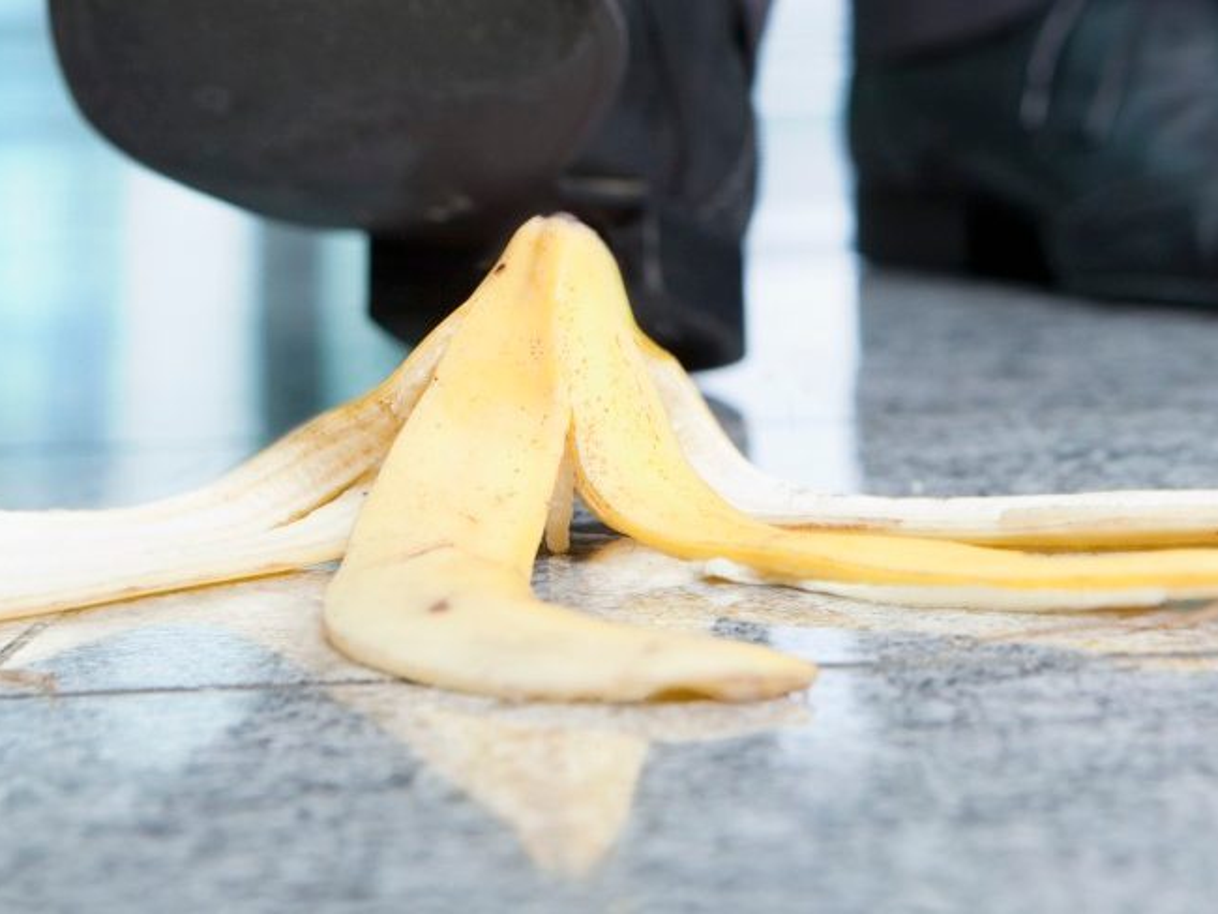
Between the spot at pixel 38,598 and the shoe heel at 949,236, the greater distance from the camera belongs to the shoe heel at 949,236.
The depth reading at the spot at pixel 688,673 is 61.5 cm.
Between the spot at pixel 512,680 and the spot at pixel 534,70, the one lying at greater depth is the spot at pixel 534,70.
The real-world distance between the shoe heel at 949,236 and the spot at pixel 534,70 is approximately 47.3 cm.
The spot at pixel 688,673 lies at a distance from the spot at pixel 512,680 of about 3.5 cm.
